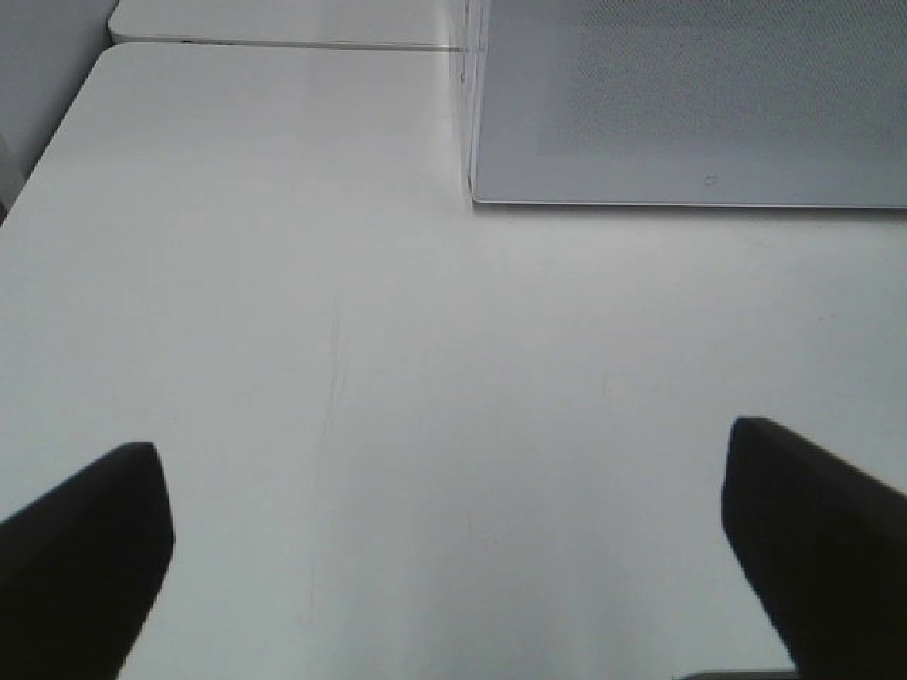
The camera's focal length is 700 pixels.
Fingertips: closer than 91 cm to the white microwave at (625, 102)? True or false?
True.

